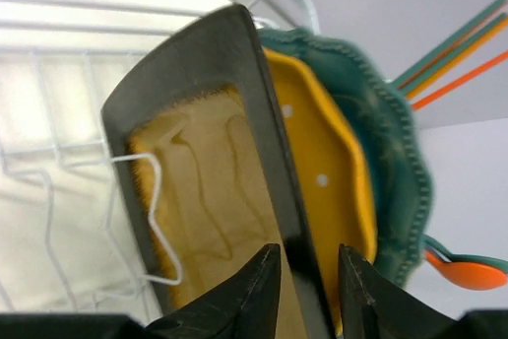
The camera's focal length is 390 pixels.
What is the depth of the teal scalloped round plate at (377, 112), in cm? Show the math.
Physical size ≈ 13.0 cm
Opposite edges: (315, 36), (423, 249)
Apparent size = sqrt((423 - 315)^2 + (249 - 36)^2) = 239 px
Distance = focal length * physical size / apparent size = 390 * 13.0 / 239 = 21.2 cm
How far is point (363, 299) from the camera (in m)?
0.089
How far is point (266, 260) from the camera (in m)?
0.121
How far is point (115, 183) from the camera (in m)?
0.291
